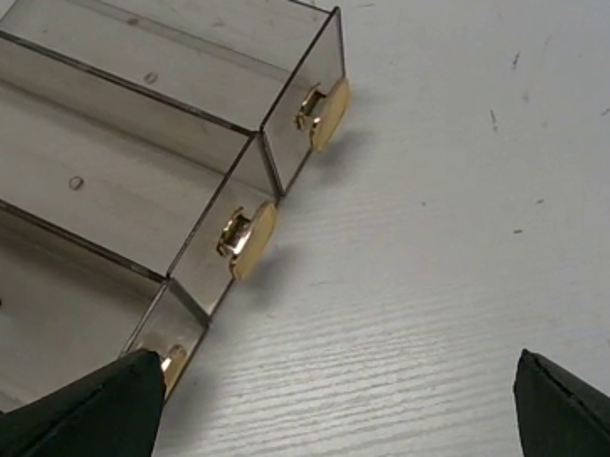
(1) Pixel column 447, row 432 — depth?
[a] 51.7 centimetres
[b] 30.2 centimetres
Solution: [b]
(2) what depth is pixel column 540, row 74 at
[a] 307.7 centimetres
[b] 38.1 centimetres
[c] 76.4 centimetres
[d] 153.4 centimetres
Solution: [b]
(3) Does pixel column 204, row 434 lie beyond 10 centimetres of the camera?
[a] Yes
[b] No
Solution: [a]
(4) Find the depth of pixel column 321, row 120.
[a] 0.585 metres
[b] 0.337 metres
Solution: [b]
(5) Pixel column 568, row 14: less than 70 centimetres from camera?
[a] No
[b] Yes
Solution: [b]
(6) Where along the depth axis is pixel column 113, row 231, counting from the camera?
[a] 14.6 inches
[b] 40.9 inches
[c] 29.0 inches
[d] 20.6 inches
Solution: [a]
